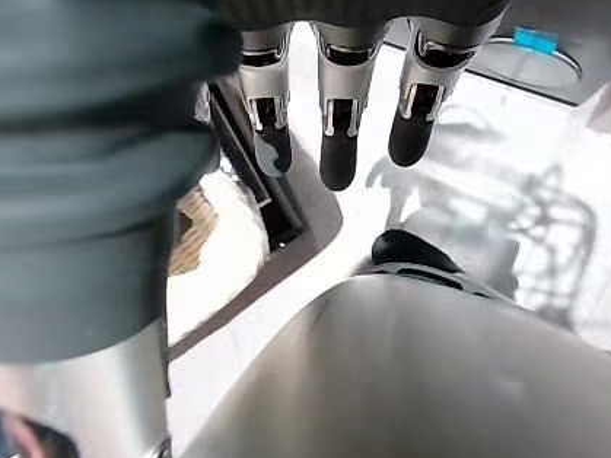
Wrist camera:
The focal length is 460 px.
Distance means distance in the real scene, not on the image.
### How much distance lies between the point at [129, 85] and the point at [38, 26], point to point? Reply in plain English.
Going straight from the point at [129, 85] to the point at [38, 26] covers 0.008 m.

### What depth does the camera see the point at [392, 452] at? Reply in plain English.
The point at [392, 452] is at a depth of 0.096 m.

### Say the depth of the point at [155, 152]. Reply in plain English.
From where the picture was taken, the point at [155, 152] is about 0.047 m away.

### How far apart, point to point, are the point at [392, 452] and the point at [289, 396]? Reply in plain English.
The distance separating the point at [392, 452] and the point at [289, 396] is roughly 0.031 m.

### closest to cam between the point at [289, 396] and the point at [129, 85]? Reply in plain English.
Looking at the point at [289, 396] and the point at [129, 85], the camera sits closer to the point at [129, 85].

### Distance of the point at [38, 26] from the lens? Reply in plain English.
The point at [38, 26] lies at roughly 0.037 m from the camera.

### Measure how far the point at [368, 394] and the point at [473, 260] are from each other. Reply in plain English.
Going straight from the point at [368, 394] to the point at [473, 260] covers 0.550 m.

